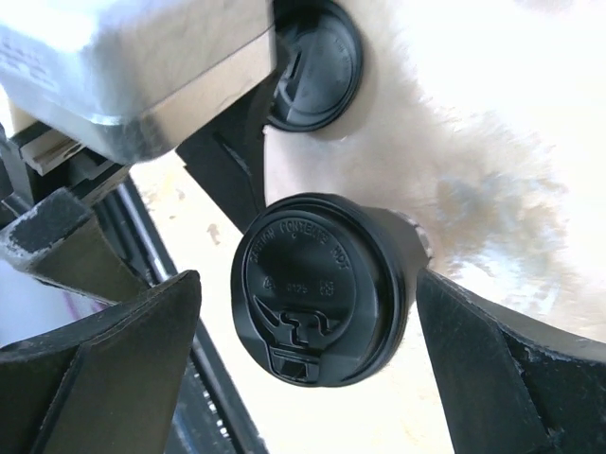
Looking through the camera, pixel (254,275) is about 17.7 cm away.
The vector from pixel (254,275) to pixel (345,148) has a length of 13.6 cm.
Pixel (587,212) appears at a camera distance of 20.0 cm.
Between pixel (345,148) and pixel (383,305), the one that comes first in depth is pixel (383,305).
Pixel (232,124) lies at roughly 16.0 cm from the camera.
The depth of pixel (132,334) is 9.2 cm.
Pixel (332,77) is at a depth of 25.9 cm.
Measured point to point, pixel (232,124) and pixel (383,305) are 9.9 cm apart.
